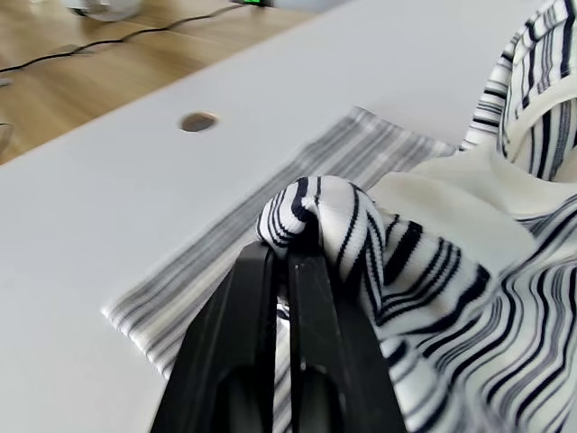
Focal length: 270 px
Pick the farther one: point (267, 290) or point (36, 153). Format: JSON

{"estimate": "point (36, 153)"}

Does point (86, 320) fall at a range of less than 7 cm from the camera? Format: JSON

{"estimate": false}

Give me the depth of point (109, 233). Report lengths in cm. Format: JSON

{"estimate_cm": 22.7}

Answer this for the image: point (48, 136) closer to the camera than point (76, 353)? Format: JSON

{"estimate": false}

Straight-line distance, point (257, 42) to point (109, 233) in cm? Format: JSON

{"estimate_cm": 45.1}

dist point (48, 136) to point (267, 290) in cm? Format: JSON

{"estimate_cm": 42.2}

How far away from the viewer does point (257, 42) sit in cm? Format: JSON

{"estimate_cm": 50.0}

Now find how far point (76, 353) is from point (86, 320). Report lengths in cm. Format: JSON

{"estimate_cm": 2.1}

